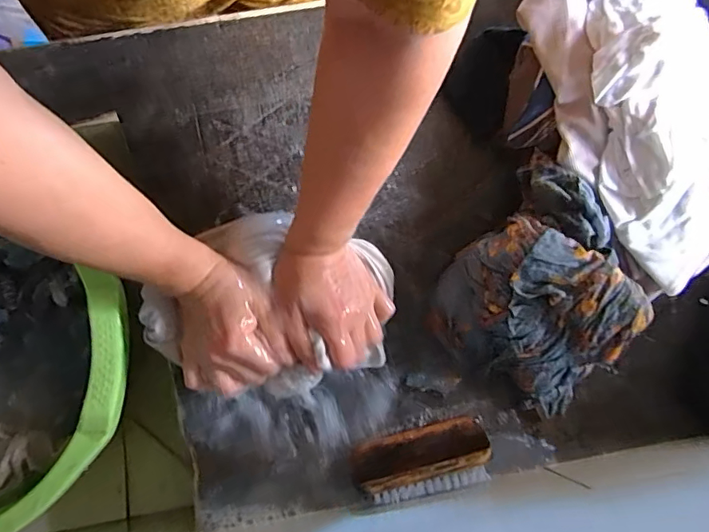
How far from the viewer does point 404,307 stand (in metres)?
0.497

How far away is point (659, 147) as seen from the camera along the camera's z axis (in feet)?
1.378

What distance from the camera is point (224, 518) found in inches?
19.02

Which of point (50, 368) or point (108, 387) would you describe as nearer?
point (108, 387)

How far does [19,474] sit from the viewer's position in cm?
50.5

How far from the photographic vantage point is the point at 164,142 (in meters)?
0.503

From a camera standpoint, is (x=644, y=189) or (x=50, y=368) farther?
(x=50, y=368)

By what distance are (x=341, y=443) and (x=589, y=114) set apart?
38.0 cm

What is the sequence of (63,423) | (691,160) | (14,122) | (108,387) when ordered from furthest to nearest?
(63,423) → (108,387) → (691,160) → (14,122)

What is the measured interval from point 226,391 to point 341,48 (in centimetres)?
30.7

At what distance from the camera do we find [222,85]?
0.507 metres

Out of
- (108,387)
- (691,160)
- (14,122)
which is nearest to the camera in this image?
(14,122)

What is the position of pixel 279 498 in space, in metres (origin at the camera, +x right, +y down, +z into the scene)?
(-0.073, 0.225, 0.485)

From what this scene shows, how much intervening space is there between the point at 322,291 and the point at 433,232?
0.472ft

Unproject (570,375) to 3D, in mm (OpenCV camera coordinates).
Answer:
(209, 106, 482)

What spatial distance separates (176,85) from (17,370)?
0.346 m

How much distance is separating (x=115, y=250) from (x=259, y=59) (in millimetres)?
263

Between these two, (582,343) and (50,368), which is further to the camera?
(50,368)

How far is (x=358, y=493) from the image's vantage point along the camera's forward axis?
482 mm

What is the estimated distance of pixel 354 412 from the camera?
1.616ft

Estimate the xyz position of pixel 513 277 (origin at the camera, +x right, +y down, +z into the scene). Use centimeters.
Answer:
(13.9, 1.0, 43.5)

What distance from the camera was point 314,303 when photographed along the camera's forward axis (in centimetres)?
42.8

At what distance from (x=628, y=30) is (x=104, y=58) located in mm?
490
